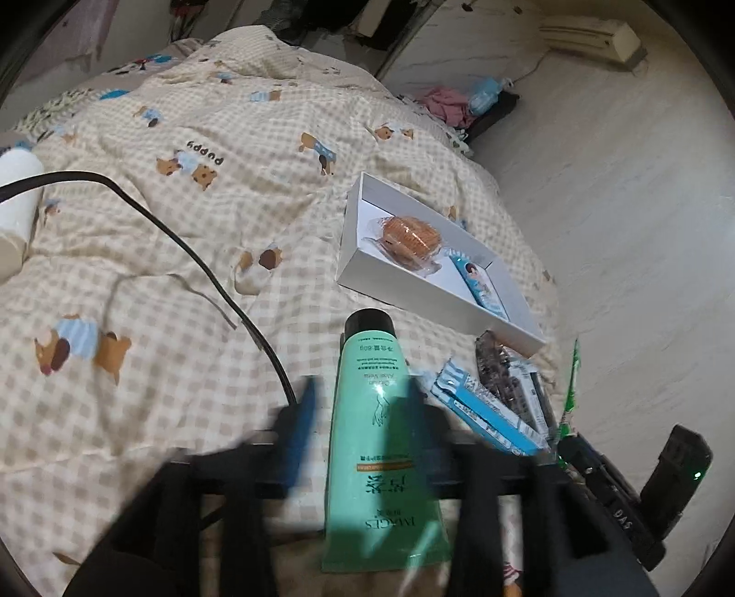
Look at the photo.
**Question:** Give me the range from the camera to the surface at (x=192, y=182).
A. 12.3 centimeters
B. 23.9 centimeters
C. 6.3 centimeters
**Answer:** B.

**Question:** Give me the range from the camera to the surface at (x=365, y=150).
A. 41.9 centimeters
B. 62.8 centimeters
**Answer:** A.

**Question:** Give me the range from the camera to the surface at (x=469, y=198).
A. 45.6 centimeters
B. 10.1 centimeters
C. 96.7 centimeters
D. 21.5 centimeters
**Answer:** A.

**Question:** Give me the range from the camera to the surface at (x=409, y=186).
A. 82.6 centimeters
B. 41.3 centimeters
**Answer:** B.

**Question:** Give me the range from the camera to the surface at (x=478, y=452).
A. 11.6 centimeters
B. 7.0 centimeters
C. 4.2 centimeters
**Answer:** B.

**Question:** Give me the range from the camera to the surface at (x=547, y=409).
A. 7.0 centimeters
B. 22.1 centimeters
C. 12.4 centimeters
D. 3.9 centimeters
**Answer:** B.

